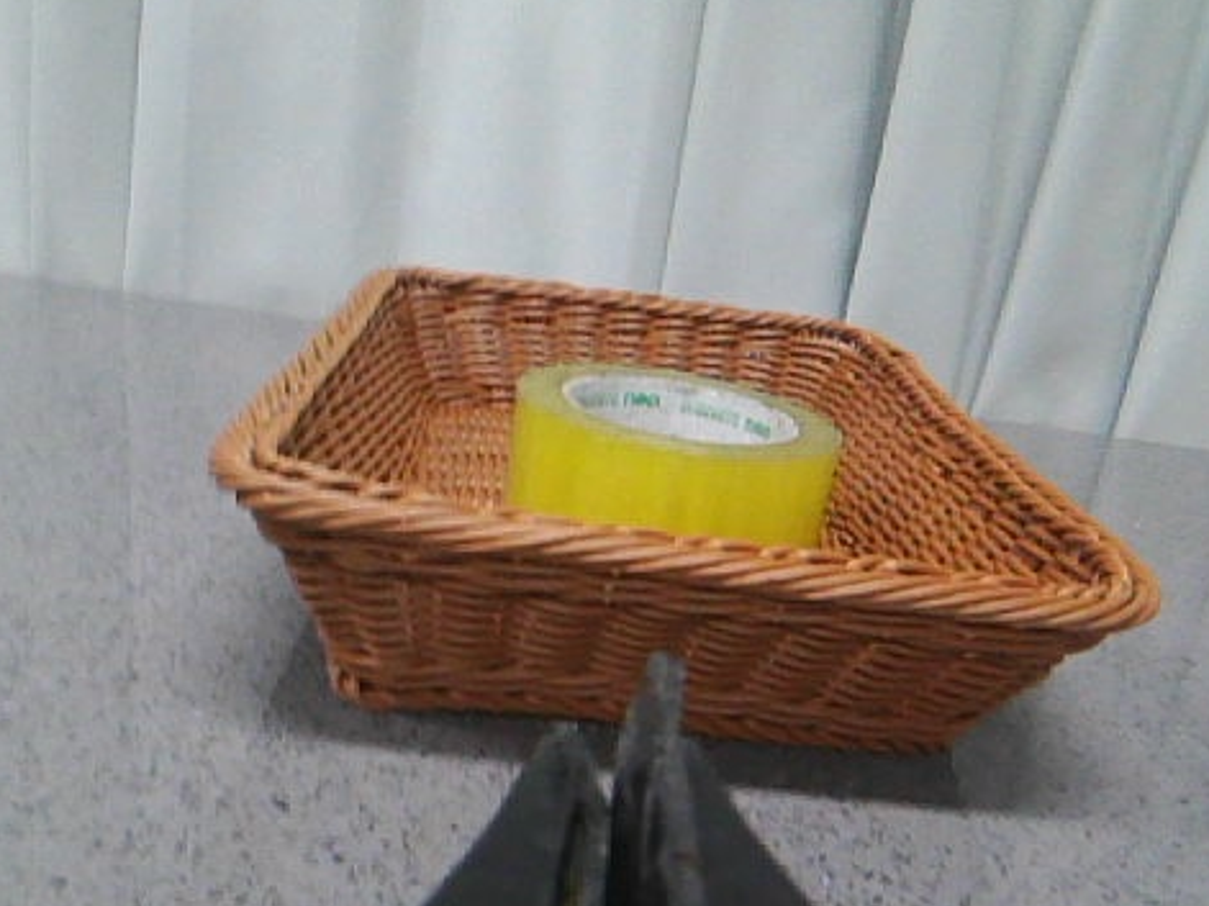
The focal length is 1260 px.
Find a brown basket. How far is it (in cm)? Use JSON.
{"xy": [653, 627], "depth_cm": 30.5}
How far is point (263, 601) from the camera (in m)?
0.389
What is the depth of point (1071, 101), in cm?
73.7
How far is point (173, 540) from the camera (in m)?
0.425
